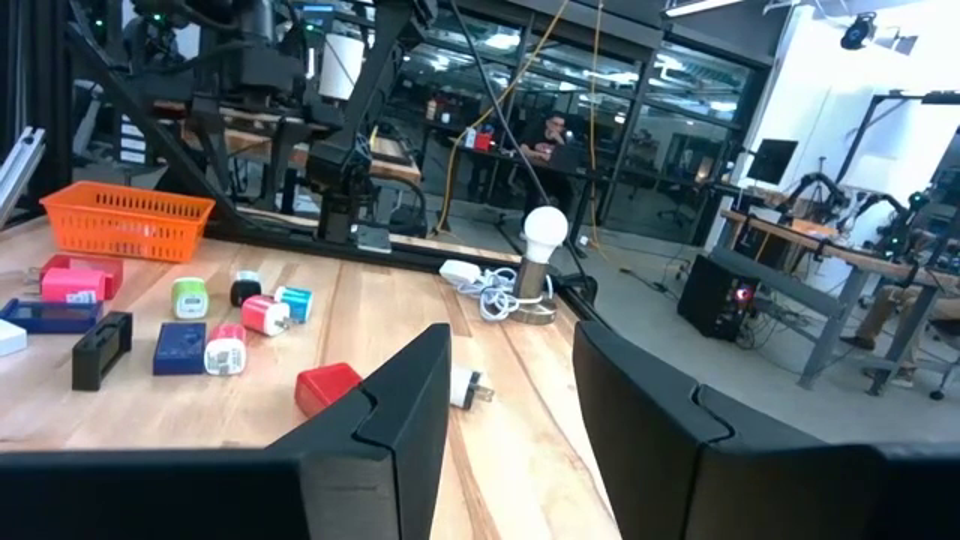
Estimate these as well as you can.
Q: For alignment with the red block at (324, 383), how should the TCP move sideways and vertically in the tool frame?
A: 13.2 cm to the left, 16.1 cm down
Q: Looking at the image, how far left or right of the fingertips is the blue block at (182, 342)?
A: 25.9 cm to the left
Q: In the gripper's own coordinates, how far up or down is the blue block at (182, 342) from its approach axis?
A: 14.2 cm down
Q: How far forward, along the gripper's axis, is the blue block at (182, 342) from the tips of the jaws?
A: around 26.2 cm
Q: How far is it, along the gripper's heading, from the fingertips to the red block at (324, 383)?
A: around 23.2 cm
